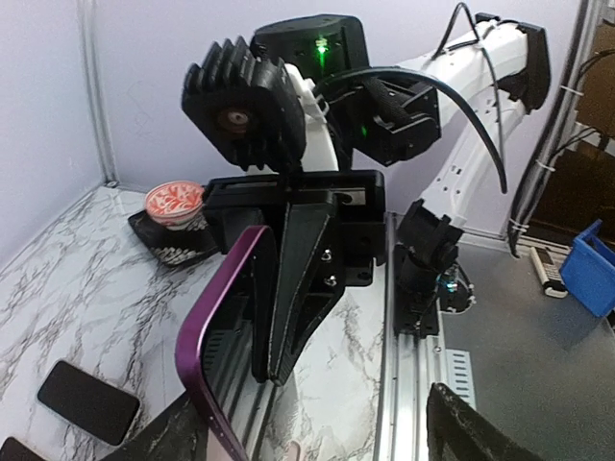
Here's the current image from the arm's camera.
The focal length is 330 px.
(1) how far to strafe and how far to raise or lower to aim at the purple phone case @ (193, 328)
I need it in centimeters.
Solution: left: 2.7 centimetres and up: 4.1 centimetres
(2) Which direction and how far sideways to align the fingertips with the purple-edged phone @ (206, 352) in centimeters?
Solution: left: 2.5 centimetres
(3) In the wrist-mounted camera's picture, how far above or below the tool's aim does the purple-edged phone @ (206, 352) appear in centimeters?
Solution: up: 3.6 centimetres
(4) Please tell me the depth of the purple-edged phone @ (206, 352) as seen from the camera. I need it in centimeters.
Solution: about 6.7 centimetres
